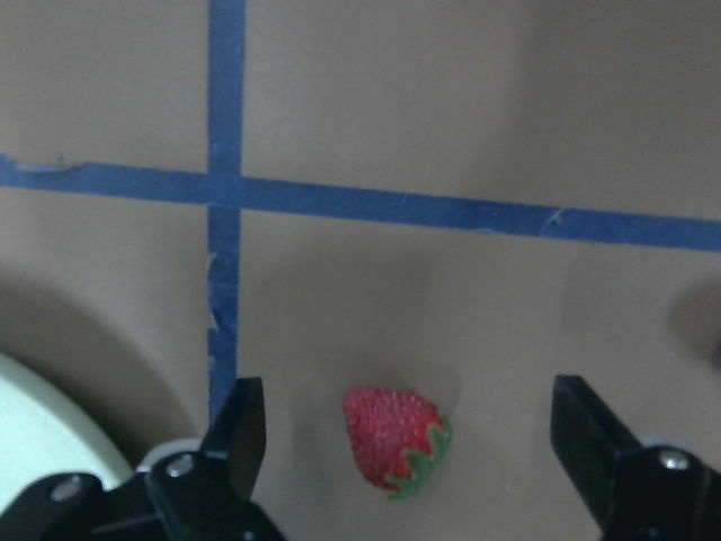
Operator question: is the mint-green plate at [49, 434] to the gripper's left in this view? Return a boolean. true
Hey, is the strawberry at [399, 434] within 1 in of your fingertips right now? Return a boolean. true
